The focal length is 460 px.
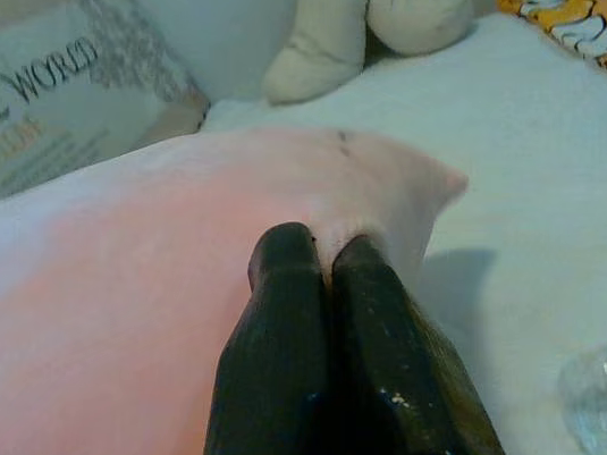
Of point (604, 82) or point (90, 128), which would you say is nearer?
point (604, 82)

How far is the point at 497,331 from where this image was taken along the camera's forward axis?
13.60 inches

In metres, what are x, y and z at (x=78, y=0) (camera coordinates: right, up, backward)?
(-0.515, 0.521, -1.017)

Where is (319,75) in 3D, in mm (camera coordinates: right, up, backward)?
(34, 324, -974)

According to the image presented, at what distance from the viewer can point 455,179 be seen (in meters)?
0.309

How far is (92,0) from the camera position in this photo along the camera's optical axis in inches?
41.42

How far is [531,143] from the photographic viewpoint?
534 millimetres

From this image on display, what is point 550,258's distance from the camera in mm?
385

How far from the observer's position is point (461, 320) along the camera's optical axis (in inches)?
14.44

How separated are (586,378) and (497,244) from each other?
148mm

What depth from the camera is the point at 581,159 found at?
477 millimetres

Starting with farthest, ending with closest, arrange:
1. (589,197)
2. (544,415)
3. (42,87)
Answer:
(42,87) → (589,197) → (544,415)

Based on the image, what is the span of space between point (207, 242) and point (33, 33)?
3.232 ft

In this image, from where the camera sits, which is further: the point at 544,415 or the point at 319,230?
the point at 544,415

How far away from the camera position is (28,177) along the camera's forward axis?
2.518 ft

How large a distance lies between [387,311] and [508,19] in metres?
1.025

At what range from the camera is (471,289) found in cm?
38.8

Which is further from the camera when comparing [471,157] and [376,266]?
[471,157]

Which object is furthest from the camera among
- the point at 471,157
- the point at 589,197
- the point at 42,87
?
the point at 42,87

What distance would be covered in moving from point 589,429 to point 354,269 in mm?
265

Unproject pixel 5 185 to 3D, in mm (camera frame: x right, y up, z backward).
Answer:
(-485, 68, -729)

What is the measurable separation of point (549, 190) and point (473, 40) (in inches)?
21.84

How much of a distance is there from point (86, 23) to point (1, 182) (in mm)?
484
